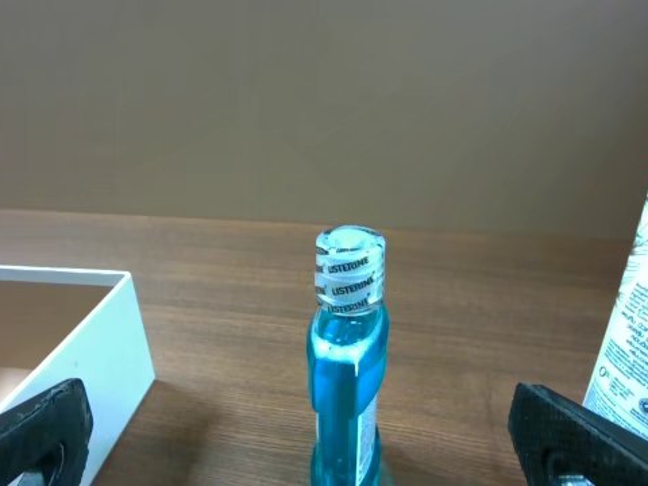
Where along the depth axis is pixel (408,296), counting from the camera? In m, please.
0.475m.
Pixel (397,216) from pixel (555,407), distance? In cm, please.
54.9cm.
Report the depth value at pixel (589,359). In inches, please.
15.0in.
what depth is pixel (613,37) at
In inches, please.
19.2in.
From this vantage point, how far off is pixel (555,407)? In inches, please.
3.2in.
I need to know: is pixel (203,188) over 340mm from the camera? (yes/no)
Yes.
